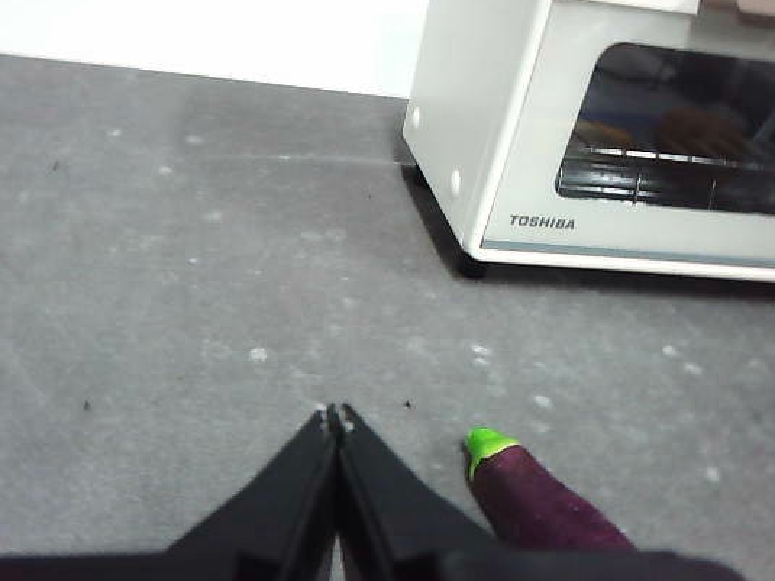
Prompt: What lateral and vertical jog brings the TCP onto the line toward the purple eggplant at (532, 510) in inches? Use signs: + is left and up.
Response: -2.9, -3.6

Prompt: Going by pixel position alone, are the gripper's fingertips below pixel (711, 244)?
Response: yes

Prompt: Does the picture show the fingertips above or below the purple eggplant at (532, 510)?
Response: above

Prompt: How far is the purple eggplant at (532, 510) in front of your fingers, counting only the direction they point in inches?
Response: 3.8

